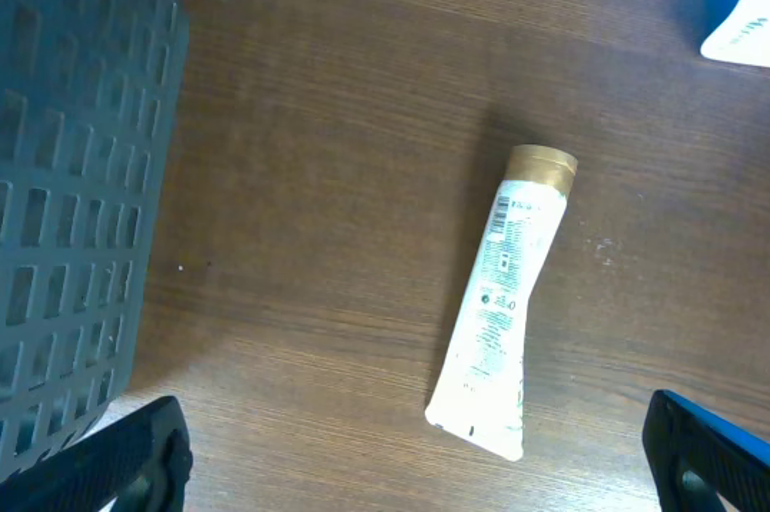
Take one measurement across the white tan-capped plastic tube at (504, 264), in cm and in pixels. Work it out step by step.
Real span: about 21.1 cm
Endpoints: (472, 442), (527, 146)
Span in the image = sqrt((527 - 472)^2 + (442 - 146)^2) = 301 px
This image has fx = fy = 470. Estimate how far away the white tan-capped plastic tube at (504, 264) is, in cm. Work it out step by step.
Distance from the camera = focal length * real span / span in the image = 470 * 21.1 / 301 = 32.9 cm
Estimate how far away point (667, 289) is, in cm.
36.0
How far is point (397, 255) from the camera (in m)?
0.356
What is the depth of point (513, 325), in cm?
31.0
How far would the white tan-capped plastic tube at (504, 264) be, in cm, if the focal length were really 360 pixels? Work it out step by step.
Distance from the camera = focal length * real span / span in the image = 360 * 21.1 / 301 = 25.2 cm
